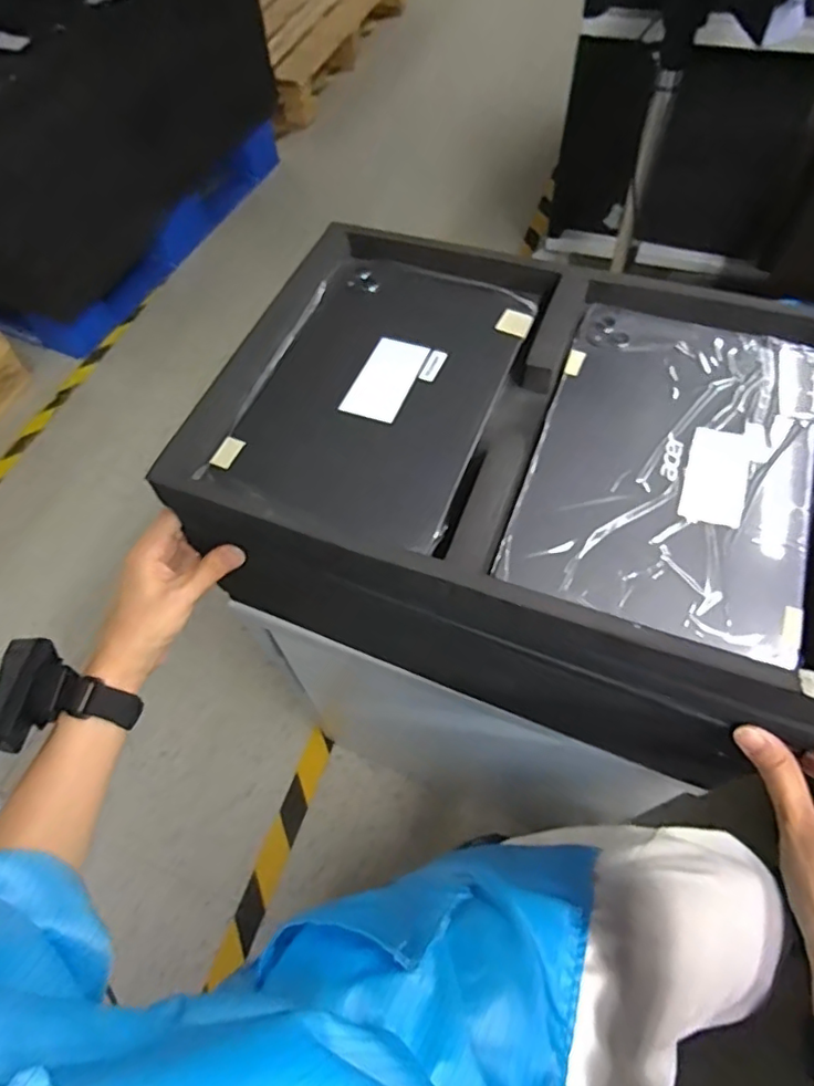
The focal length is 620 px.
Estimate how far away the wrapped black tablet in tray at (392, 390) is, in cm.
45.8
